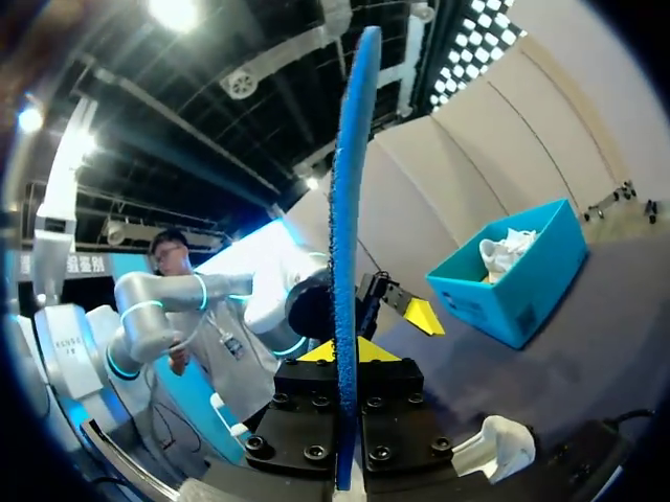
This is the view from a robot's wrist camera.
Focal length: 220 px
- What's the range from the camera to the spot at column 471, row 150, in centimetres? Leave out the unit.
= 177.0
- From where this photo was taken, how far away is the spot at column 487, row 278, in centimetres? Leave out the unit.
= 61.2
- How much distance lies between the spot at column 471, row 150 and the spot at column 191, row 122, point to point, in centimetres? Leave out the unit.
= 425.9
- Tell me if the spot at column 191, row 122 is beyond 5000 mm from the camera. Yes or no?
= No.
